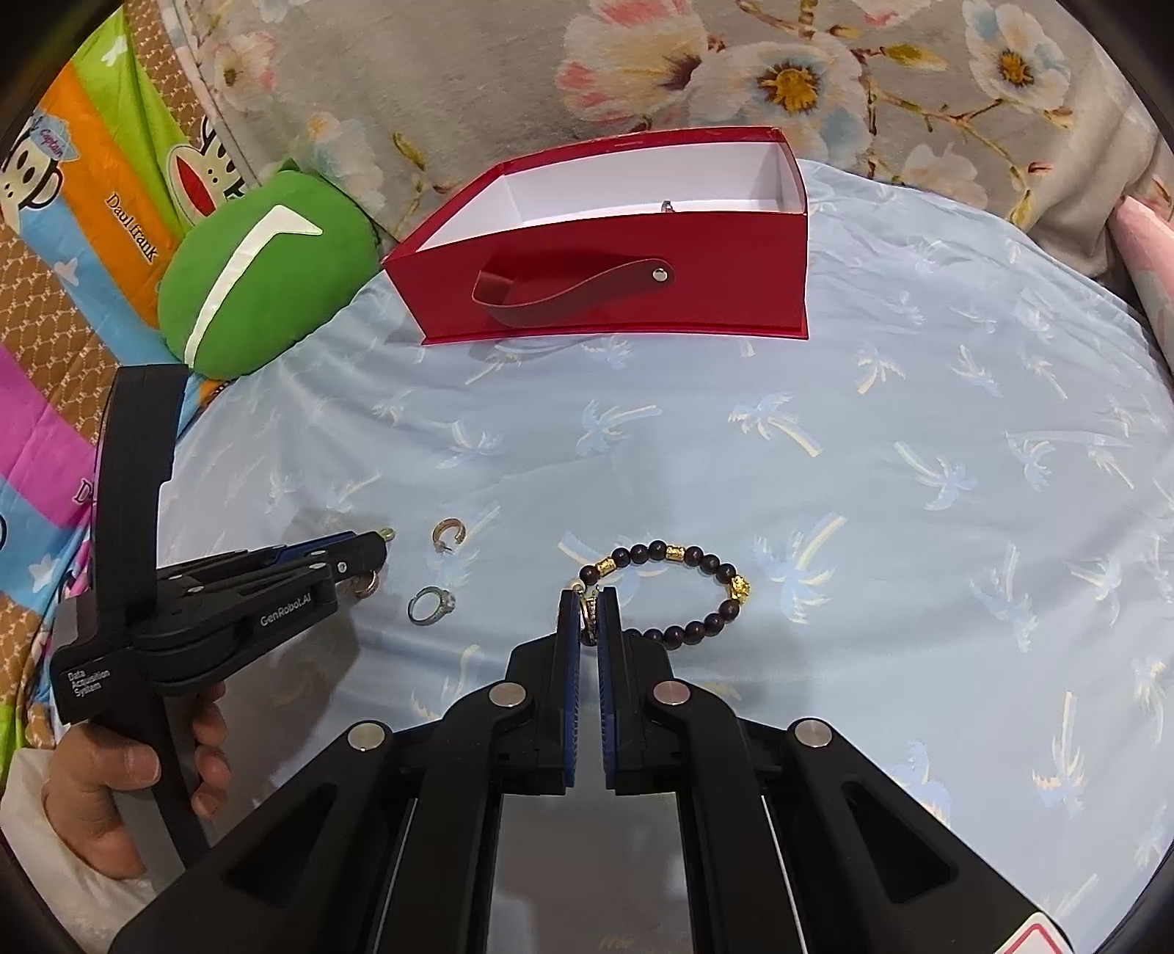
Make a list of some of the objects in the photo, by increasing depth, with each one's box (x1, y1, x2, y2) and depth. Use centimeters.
black bead bracelet: [579, 540, 751, 649]; 17.1 cm
red box: [384, 127, 807, 343]; 23.6 cm
green plush pillow: [158, 170, 378, 380]; 45.0 cm

